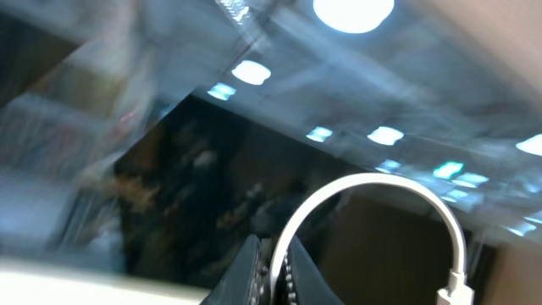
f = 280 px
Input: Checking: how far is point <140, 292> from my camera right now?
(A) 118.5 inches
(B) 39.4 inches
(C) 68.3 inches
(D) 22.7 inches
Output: D
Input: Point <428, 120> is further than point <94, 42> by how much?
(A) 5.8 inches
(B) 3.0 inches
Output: B
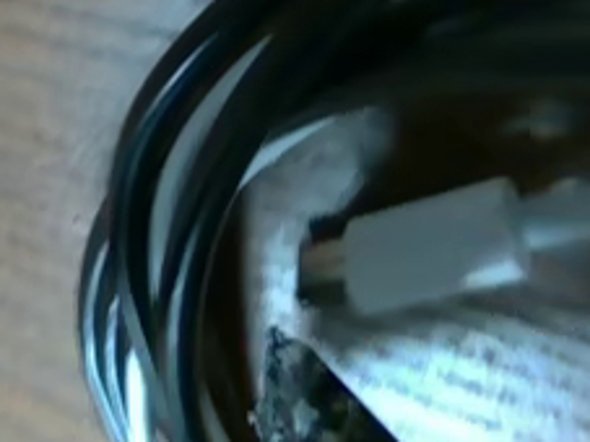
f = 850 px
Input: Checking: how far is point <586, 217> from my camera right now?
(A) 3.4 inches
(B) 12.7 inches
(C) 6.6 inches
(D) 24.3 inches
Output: A
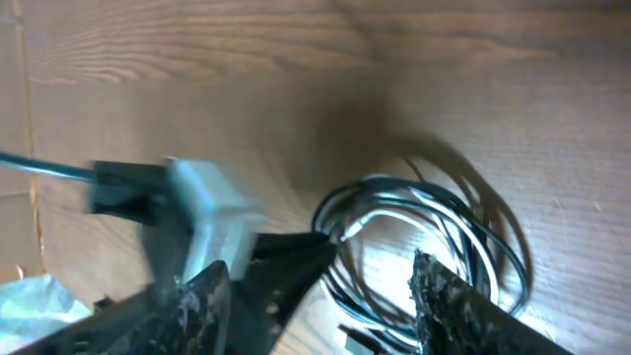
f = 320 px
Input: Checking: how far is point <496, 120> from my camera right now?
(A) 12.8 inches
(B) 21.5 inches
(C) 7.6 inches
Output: C
